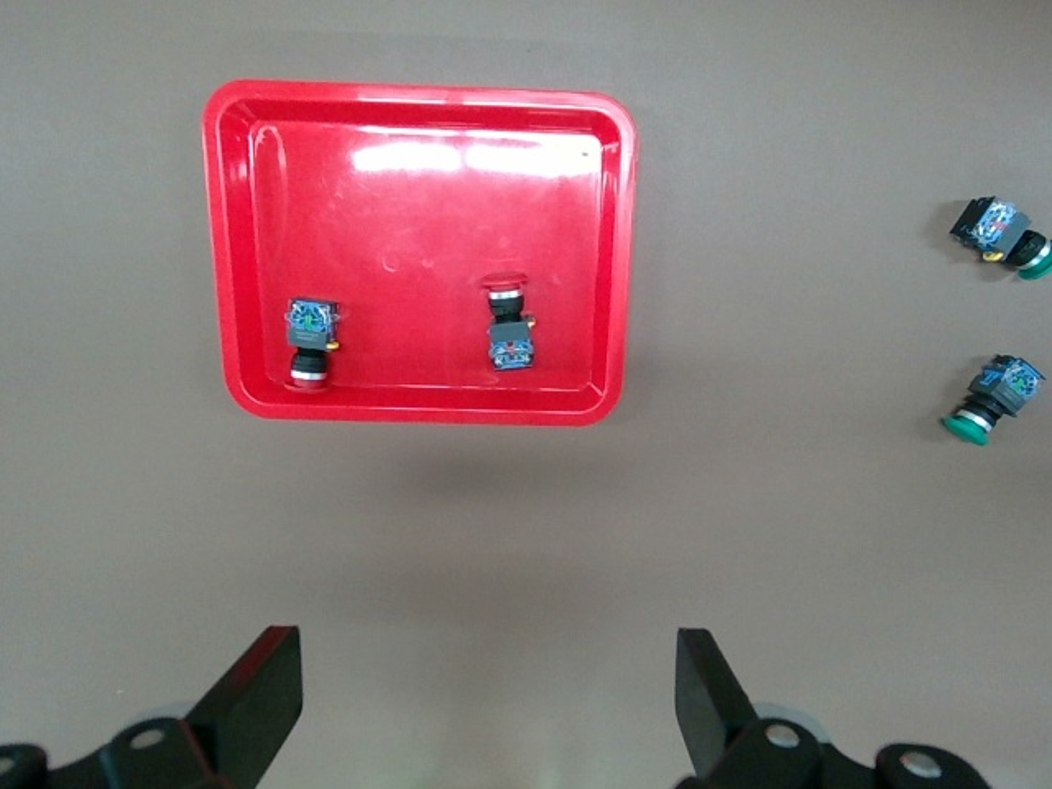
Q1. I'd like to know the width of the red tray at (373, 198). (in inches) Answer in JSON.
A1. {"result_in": 13.0}

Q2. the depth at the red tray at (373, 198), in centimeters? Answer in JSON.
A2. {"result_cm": 52.1}

